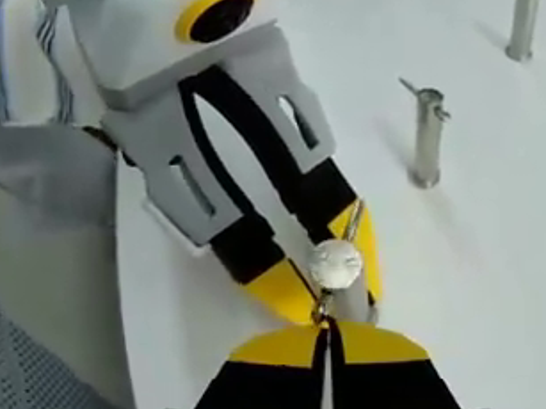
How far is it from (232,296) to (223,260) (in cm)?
6.4

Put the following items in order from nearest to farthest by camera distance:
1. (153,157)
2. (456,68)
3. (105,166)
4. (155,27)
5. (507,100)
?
(155,27)
(153,157)
(507,100)
(456,68)
(105,166)

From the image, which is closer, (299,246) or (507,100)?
(299,246)

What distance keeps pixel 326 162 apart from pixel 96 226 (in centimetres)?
18.5

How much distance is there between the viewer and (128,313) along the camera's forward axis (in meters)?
0.207

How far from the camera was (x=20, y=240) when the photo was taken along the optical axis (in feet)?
0.642

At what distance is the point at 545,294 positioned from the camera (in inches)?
5.90

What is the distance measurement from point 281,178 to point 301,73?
0.586ft

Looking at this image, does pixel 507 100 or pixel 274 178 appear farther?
pixel 507 100

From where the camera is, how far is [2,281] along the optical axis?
173 mm

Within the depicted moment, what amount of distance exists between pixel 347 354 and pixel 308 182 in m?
0.077

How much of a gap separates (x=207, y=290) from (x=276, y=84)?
0.389 feet

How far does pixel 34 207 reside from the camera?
0.711ft

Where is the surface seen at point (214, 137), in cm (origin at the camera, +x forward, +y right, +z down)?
(28.3, -4.5, -5.0)

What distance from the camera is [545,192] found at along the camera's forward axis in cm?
18.1

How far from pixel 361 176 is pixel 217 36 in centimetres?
14.3

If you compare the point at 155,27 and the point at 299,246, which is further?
the point at 299,246

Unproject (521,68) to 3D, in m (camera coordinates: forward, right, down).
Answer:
(0.247, 0.205, -0.109)

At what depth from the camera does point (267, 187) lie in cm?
24.0

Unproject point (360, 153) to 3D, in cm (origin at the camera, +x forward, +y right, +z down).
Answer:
(23.7, 5.6, -3.2)

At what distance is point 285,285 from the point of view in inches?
5.69

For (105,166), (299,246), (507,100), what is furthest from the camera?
(105,166)

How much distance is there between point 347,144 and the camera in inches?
9.64
